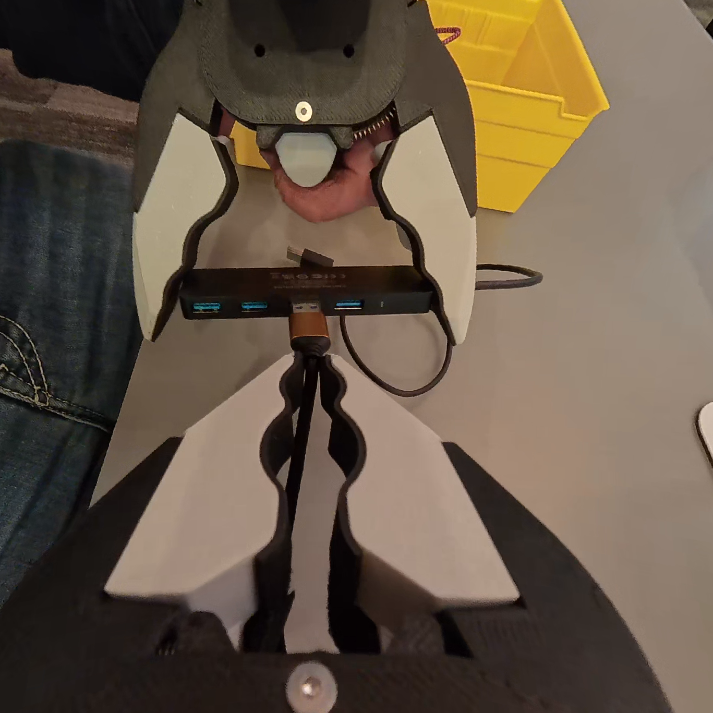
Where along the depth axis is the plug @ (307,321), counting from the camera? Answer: 16.3 centimeters
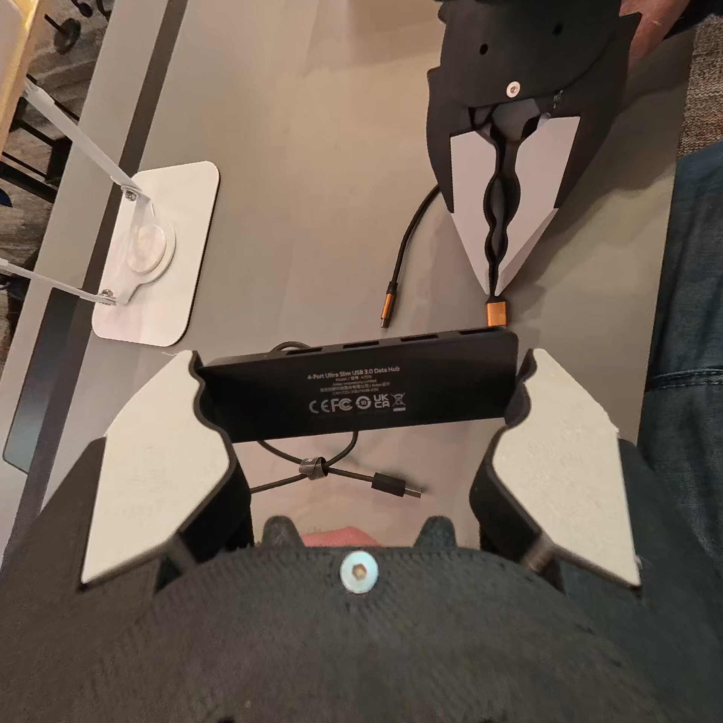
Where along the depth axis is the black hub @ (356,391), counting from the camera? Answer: 10.5 centimeters
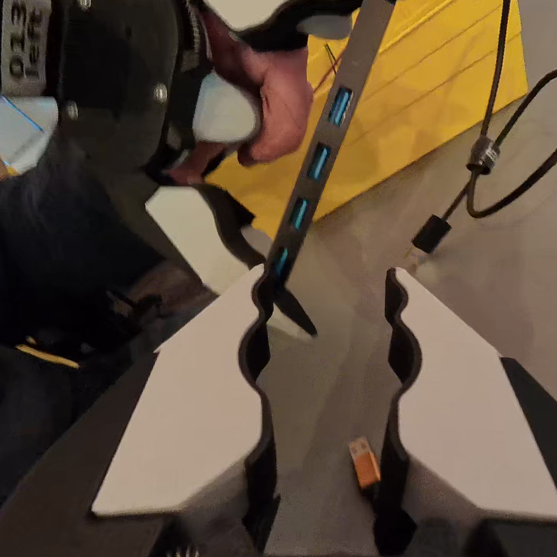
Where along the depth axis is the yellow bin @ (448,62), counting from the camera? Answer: 31.3 centimeters
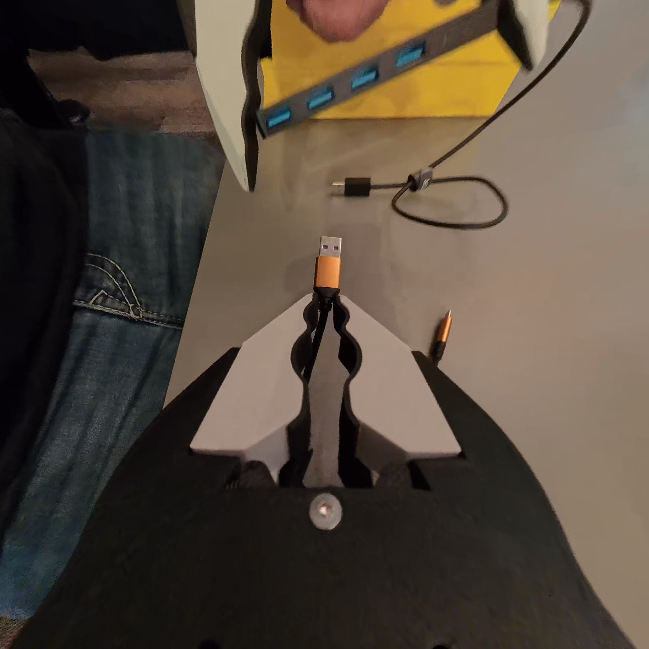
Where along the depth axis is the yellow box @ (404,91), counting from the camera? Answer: 28.7 centimeters
